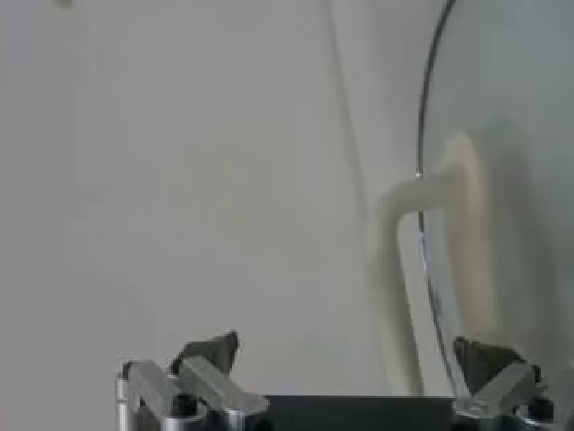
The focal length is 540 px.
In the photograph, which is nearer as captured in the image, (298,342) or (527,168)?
(527,168)

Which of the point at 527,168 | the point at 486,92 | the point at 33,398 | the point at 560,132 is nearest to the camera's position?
the point at 560,132

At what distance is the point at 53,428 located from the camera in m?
0.506

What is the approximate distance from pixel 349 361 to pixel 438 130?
279 mm

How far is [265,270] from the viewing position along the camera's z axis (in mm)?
537

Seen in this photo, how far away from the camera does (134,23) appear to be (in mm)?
562

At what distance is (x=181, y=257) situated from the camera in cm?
53.3

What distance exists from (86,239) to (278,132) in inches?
8.39

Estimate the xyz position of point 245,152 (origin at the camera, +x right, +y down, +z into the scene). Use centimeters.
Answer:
(-4.0, -6.3, 55.1)

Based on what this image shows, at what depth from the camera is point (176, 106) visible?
0.553 meters

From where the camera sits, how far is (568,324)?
0.231m

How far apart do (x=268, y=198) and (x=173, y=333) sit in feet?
0.521

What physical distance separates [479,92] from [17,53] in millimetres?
469

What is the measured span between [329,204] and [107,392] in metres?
0.275

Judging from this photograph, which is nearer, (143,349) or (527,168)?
(527,168)

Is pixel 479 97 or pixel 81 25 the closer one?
pixel 479 97

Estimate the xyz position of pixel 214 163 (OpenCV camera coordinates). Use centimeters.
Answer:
(-7.1, -5.1, 54.8)

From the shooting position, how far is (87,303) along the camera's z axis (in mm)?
523

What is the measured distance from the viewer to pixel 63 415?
20.02 inches

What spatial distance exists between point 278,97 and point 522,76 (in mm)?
351

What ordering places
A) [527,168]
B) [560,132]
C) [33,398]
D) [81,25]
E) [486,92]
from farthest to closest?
[81,25], [33,398], [486,92], [527,168], [560,132]

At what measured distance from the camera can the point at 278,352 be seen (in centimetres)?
52.7

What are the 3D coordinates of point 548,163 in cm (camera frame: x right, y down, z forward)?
(11.1, -2.2, 22.3)
